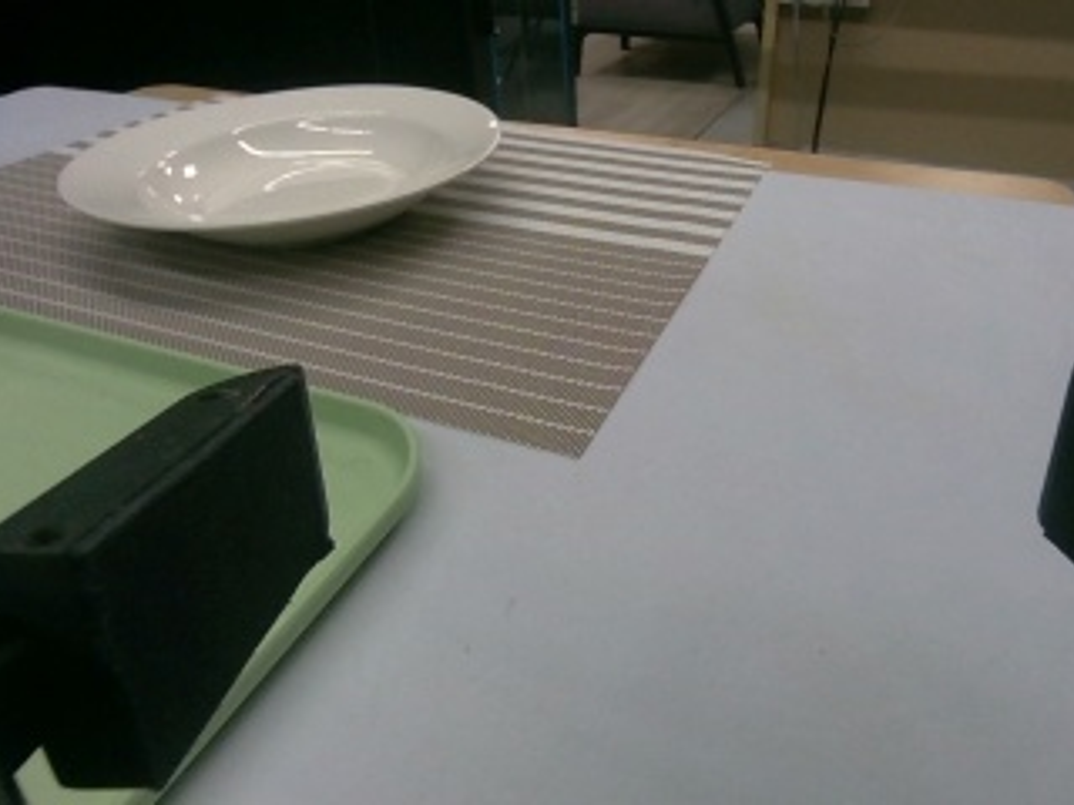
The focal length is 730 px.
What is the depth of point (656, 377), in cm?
27.2
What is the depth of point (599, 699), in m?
0.170
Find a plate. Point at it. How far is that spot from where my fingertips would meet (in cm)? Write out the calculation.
Where the fingertips would meet: at (687, 444), depth: about 11.2 cm
Plate: at (276, 169), depth: about 42.3 cm
Forward = object depth - fingertip depth = 42.3 - 11.2 = 31.1 cm
Right of the fingertips: about -21.4 cm
Down from the fingertips: about -14.2 cm
Straight-line distance = sqrt(forward^2 + right^2 + down^2) = sqrt(31.1^2 + (-21.4)^2 + (-14.2)^2) = 40.3 cm
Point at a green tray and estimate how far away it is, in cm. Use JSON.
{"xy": [41, 387], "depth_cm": 26.3}
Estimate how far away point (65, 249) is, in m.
0.361
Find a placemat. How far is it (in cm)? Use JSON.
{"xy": [481, 316], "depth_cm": 30.7}
